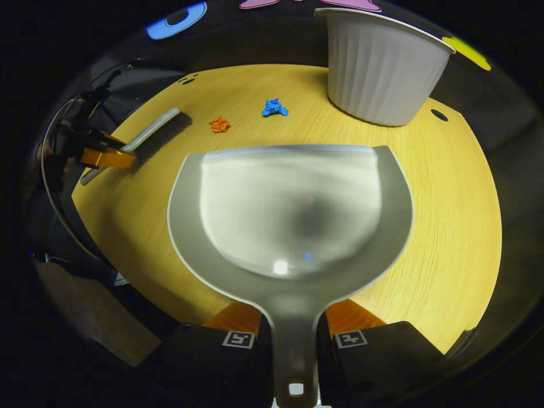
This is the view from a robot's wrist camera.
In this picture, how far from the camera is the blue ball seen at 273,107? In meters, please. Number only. 0.278
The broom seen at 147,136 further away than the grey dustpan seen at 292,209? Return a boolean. True
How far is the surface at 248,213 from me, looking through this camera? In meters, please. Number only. 0.169
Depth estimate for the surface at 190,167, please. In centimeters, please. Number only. 17.4
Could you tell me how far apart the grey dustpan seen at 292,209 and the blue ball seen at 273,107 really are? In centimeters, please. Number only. 22.9
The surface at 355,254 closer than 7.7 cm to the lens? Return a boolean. False
